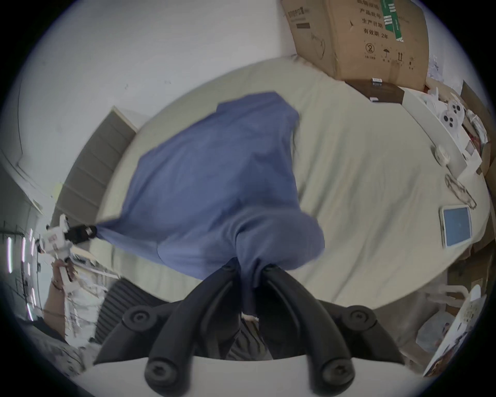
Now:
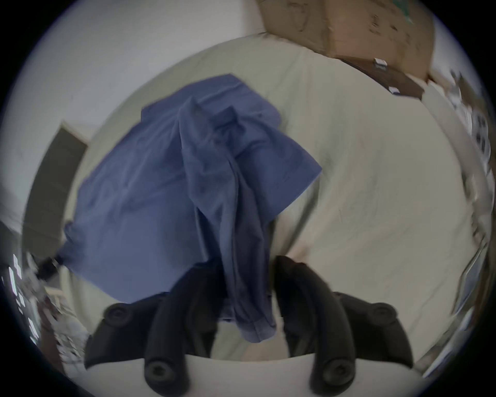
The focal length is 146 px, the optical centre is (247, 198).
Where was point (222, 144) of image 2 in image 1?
[275, 126]
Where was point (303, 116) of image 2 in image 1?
[311, 117]
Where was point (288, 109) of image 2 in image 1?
[305, 114]
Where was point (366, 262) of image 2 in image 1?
[337, 165]
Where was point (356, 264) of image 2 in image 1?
[332, 165]
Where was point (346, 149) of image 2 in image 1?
[329, 129]
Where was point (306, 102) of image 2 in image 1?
[314, 111]
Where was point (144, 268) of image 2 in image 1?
[231, 174]
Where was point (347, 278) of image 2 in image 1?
[328, 170]
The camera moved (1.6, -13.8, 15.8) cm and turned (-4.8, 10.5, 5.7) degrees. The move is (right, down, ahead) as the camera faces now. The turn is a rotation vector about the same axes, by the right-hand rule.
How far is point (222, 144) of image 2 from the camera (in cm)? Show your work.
Same point in image 1: (275, 126)
Lens distortion: too large to triangulate
Depth by eye ≈ 13.1 cm
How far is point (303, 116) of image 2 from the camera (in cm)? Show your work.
Same point in image 1: (311, 117)
Lens distortion: too large to triangulate
Depth by eye ≈ 13.7 cm
